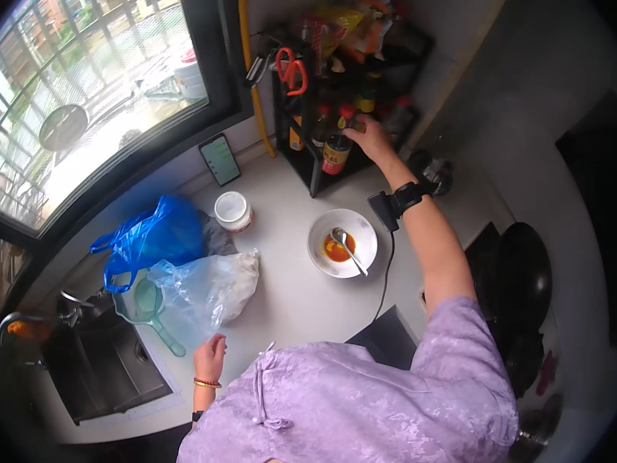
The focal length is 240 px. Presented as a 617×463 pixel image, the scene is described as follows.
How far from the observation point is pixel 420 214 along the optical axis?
0.346 m

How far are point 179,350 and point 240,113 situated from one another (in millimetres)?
600

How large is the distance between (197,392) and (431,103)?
88.1 cm

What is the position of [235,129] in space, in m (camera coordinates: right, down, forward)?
(-0.191, -0.267, 0.566)

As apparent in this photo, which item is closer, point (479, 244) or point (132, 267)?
point (132, 267)

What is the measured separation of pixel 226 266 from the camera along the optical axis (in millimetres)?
525

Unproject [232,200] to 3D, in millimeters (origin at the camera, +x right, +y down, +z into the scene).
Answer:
(-195, -79, 584)

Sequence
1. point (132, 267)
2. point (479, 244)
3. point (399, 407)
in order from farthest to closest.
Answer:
point (479, 244) → point (132, 267) → point (399, 407)

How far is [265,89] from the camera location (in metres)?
0.472

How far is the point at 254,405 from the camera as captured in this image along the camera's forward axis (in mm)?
221

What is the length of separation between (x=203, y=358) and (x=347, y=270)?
39.0 centimetres

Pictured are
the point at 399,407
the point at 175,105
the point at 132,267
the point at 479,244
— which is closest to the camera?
the point at 399,407

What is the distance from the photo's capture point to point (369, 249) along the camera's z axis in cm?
61.8

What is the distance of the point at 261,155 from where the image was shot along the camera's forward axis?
69.9 cm

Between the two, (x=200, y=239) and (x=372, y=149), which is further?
(x=200, y=239)

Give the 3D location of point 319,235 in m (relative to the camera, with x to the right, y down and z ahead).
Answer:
(0.028, 0.011, 0.618)

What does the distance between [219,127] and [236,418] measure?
1.941 ft

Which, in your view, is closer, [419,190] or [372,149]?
[419,190]

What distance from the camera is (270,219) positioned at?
0.657m

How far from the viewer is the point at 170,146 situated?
0.473 meters

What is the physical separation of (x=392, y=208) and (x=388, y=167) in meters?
0.067

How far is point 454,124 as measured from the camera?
0.665 m

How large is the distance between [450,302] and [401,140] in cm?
59.7
